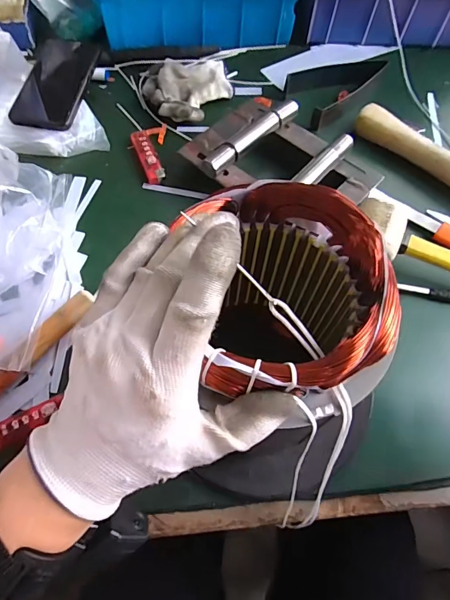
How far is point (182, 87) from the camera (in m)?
0.51
